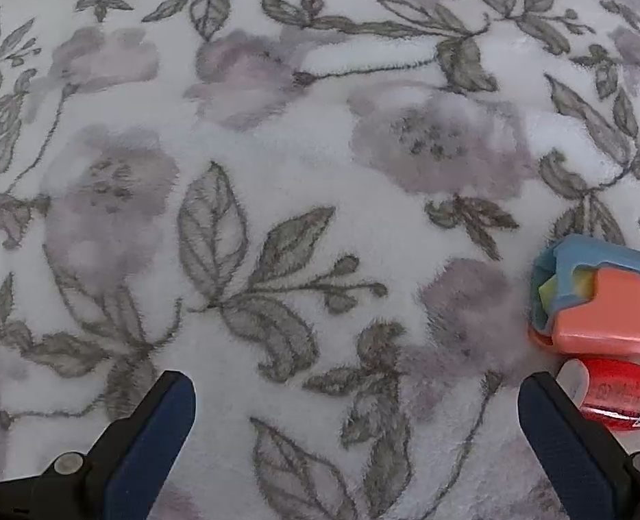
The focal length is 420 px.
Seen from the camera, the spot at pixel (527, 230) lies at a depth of 5.8 inches.
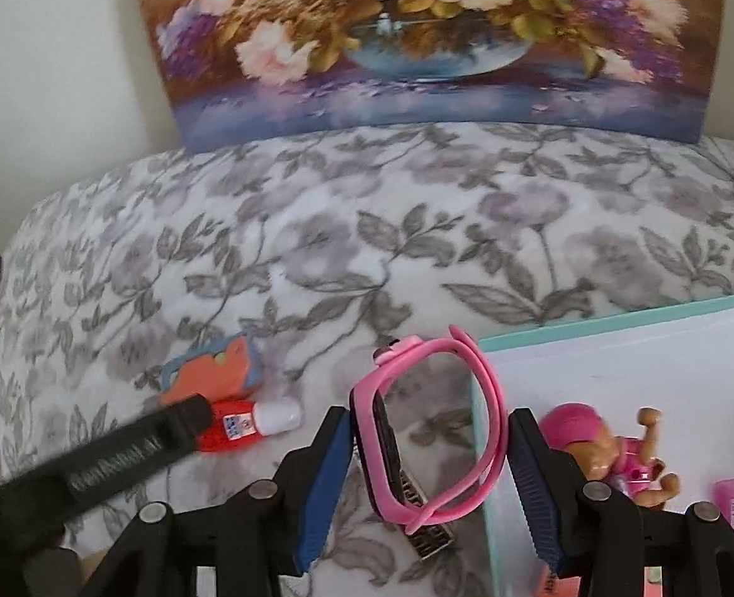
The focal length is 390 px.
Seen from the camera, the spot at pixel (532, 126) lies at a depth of 12.7 inches.
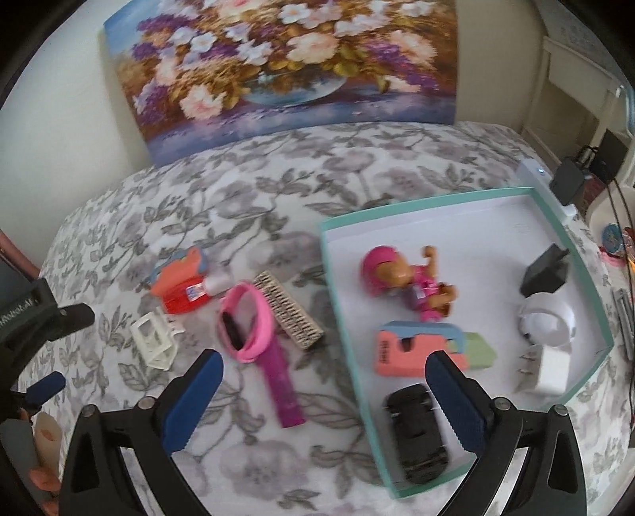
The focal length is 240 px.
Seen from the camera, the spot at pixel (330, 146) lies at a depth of 12.6 inches.
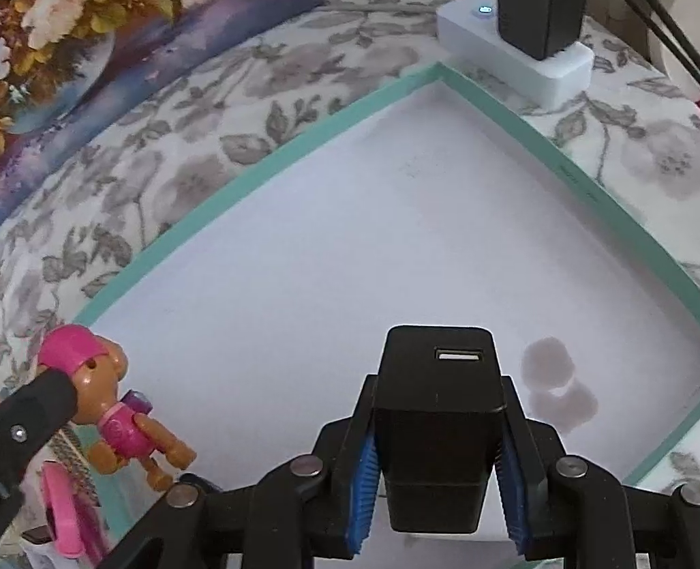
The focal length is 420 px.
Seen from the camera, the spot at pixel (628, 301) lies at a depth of 6.5 inches.
